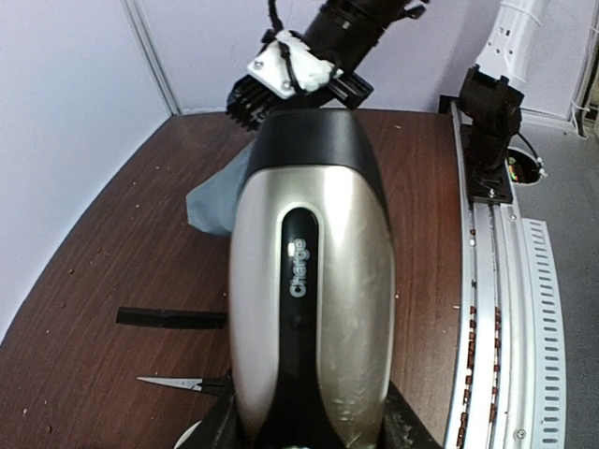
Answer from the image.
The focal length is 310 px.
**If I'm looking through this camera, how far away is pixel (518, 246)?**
approximately 34.0 cm

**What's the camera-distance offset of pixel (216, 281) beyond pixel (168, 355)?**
approximately 6.0 cm

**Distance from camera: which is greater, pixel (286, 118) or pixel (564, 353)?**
pixel (564, 353)

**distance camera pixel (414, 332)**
approximately 30.6 cm

